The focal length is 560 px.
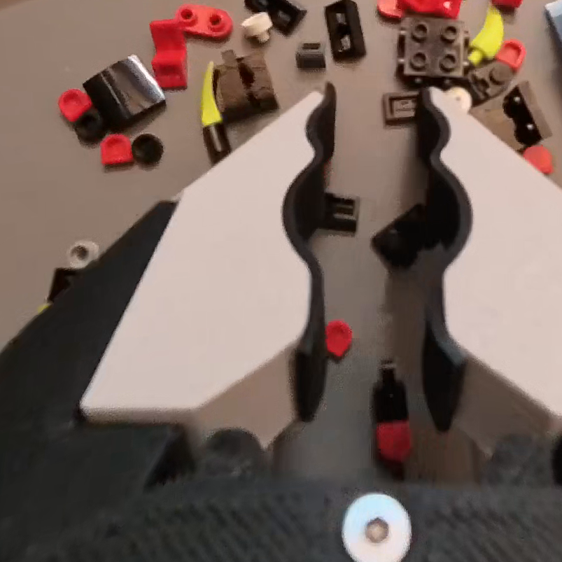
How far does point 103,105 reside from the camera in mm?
155

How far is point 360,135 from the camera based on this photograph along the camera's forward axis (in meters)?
0.149

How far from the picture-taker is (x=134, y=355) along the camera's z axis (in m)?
0.078

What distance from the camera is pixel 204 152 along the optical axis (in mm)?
156

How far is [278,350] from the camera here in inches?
2.94

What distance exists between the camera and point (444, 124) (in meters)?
0.107

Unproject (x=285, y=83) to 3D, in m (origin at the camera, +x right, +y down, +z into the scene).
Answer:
(0.001, -0.057, 0.151)

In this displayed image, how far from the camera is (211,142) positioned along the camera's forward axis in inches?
5.92

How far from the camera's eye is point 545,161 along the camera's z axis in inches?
5.43

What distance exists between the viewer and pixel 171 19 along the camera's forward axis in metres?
0.149
